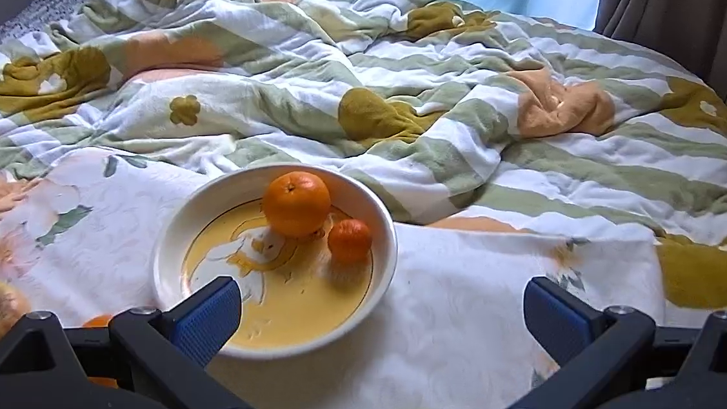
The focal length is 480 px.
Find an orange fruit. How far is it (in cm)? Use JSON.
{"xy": [295, 204], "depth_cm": 38.3}
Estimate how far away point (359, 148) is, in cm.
78.0
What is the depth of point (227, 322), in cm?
11.4
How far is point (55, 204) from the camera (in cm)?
43.7
